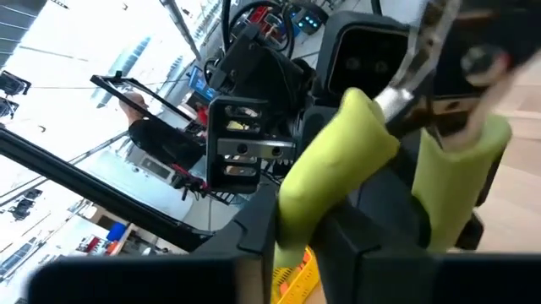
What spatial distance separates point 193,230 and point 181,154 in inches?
57.84

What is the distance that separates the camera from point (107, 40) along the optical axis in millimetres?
3596

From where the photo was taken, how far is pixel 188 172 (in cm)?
204.8

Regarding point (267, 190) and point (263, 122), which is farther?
point (263, 122)

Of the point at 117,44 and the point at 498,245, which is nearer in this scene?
the point at 498,245

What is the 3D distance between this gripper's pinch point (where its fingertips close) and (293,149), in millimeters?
60

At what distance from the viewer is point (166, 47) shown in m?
4.699

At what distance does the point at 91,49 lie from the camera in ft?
11.246

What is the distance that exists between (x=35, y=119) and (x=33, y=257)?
2.234 meters

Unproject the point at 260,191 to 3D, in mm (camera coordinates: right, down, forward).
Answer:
(-3, 14, 96)

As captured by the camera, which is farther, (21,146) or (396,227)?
(21,146)

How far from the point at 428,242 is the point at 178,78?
515.7cm

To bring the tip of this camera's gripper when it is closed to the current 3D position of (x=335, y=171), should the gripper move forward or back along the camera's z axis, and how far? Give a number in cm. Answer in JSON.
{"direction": "back", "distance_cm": 3.1}

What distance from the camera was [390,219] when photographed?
10.5cm

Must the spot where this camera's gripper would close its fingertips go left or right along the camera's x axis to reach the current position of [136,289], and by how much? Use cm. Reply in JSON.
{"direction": "left", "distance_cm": 2.7}

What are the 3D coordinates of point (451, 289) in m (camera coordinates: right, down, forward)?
(0.025, 0.019, 0.037)

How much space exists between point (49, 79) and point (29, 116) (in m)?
0.519

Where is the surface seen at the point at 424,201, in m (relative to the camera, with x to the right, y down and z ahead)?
(0.055, 0.018, 0.097)

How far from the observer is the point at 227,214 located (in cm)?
364.1

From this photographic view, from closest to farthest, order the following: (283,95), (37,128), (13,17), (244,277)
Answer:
1. (244,277)
2. (283,95)
3. (13,17)
4. (37,128)

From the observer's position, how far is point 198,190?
2.015m

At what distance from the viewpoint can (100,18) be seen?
315.1 centimetres

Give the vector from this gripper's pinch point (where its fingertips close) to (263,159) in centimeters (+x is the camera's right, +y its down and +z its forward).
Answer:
(-1.4, -1.3, 6.4)

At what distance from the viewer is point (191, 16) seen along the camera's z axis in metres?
4.691

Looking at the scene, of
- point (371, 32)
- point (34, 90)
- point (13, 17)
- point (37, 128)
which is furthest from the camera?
point (37, 128)

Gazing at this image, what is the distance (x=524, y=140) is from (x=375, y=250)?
48.6cm

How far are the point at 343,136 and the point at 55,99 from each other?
4401 mm
